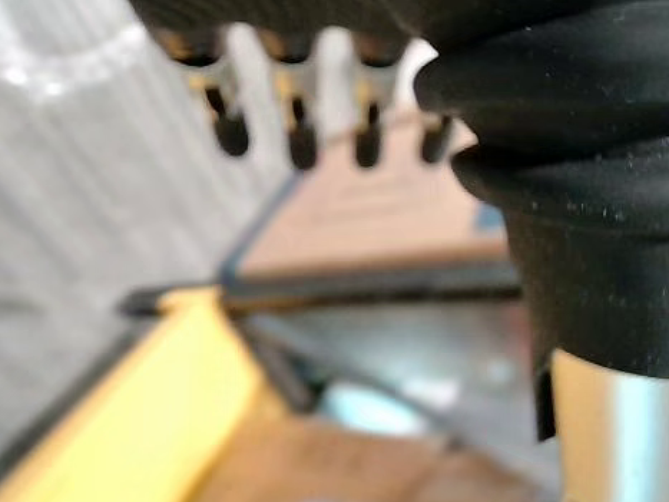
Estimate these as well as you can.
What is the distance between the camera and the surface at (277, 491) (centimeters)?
43.7

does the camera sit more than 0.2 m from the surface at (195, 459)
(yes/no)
yes

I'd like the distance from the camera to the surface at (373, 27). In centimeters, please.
8.9

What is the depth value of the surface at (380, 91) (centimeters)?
13.2

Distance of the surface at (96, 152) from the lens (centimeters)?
70.2

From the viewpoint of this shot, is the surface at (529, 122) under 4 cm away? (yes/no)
no

